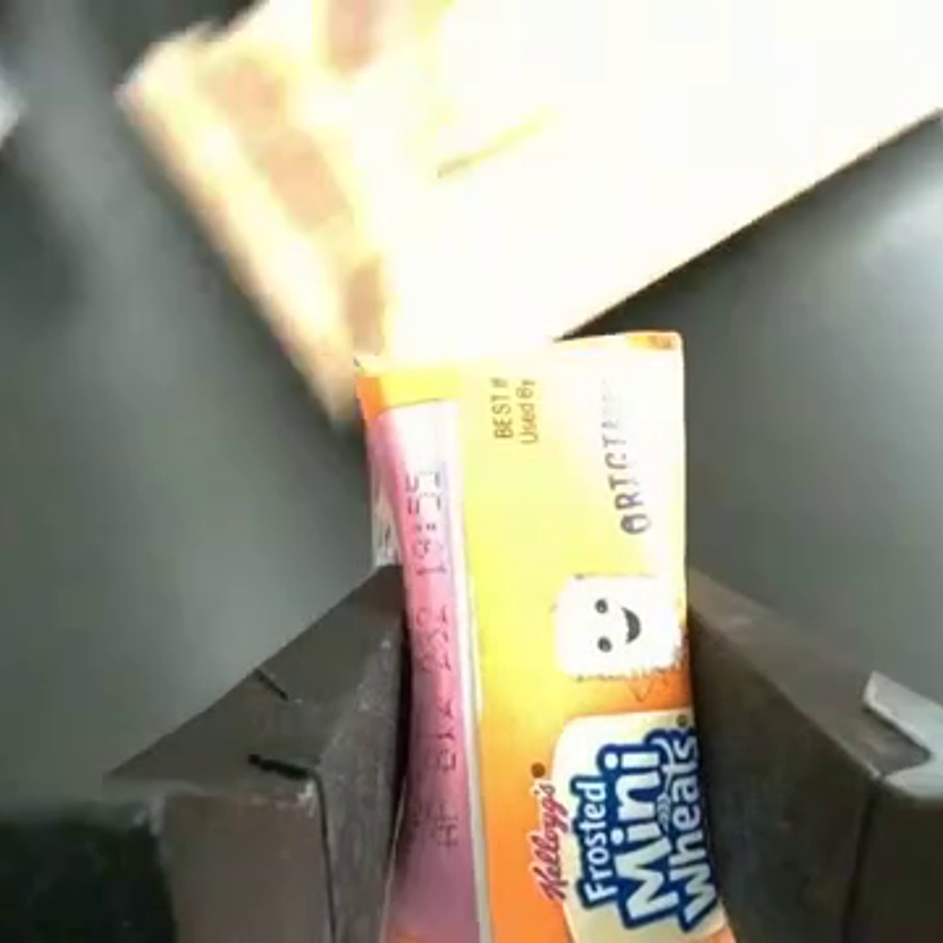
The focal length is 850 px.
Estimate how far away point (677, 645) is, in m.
0.088
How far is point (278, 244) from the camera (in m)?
0.340
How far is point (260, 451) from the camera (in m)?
0.358
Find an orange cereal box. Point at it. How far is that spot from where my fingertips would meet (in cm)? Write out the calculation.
Where the fingertips would meet: pixel (558, 617), depth ≈ 10.9 cm
Orange cereal box: pixel (522, 443), depth ≈ 8.7 cm
Ahead = object depth - fingertip depth = 8.7 - 10.9 = -2.2 cm
Right of the fingertips ≈ -0.6 cm
Down from the fingertips ≈ -2.1 cm
Total distance = √(ahead² + right² + down²) = √((-2.2)² + (-0.6)² + (-2.1)²) = 3.1 cm
